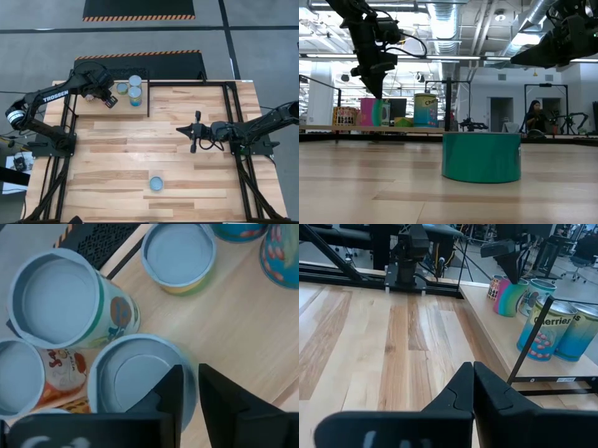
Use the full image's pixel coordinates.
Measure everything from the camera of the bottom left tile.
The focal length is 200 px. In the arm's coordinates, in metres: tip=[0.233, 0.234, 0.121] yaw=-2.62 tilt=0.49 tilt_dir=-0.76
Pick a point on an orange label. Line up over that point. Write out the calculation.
Orange label: pixel (55, 390)
Where the gripper would land: (195, 367)
Offset right in the image ≈ -0.113 m
Offset up in the image ≈ -0.017 m
Image right, in the arm's axes = (cos(yaw), sin(yaw)) = (cos(-2.62), sin(-2.62)) = (-0.867, -0.498)
Image up, in the arm's axes = (-sin(yaw), cos(yaw)) = (0.498, -0.867)
Move = offset right · image right + offset up · image up = -0.113 · (-0.867, -0.498) + (-0.017) · (0.498, -0.867) = (0.090, 0.071) m
Goal = tip + move = (0.233, 0.234) + (0.090, 0.071) = (0.323, 0.305) m
Length of the move = √(0.090² + 0.071²) = 0.115 m
Lined up already (within 0.02 m)? 0.115 ≥ 0.02, so no
